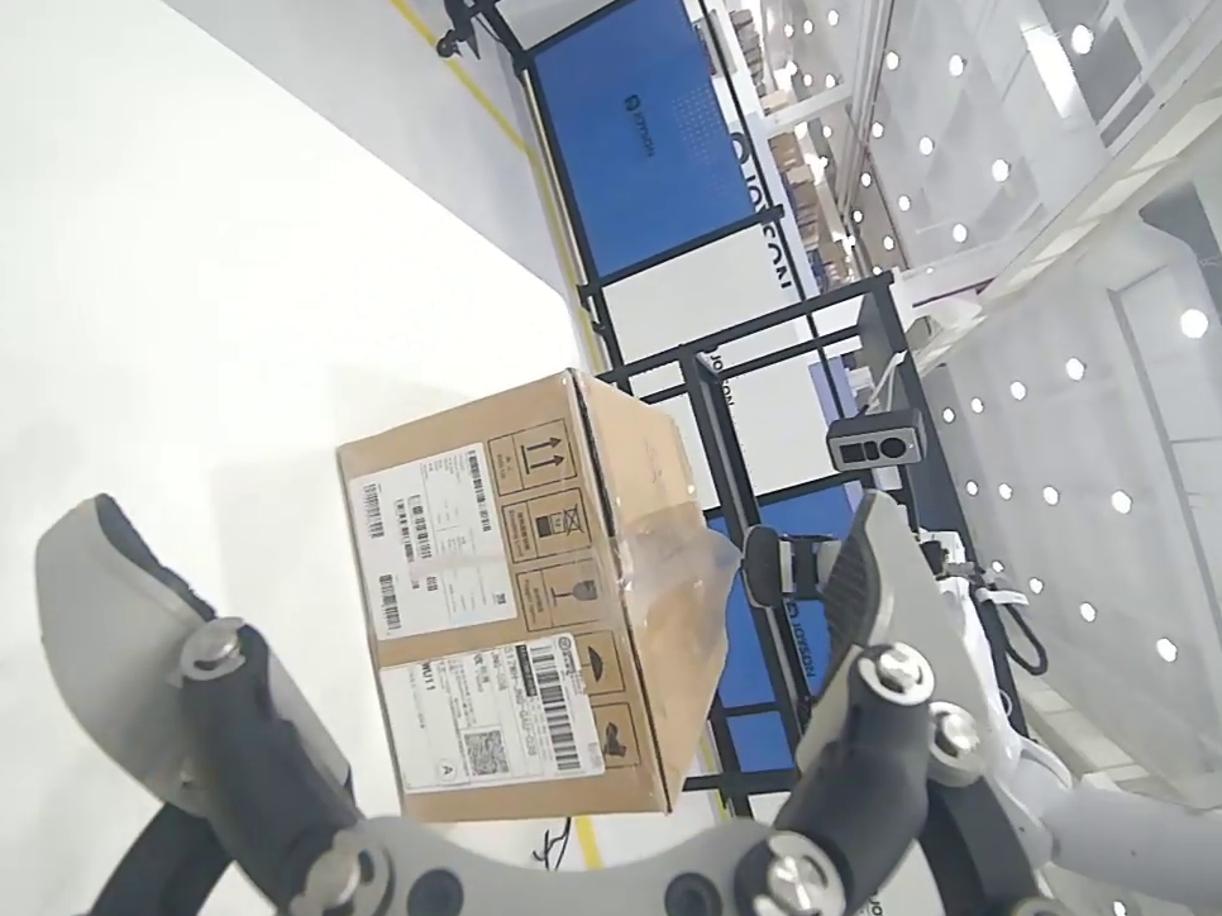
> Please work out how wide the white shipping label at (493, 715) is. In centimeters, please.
7.5 centimeters wide.
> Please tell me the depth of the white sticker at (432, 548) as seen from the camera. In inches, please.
Estimated at 14.0 inches.
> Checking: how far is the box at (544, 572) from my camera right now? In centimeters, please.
Approximately 33.0 centimeters.
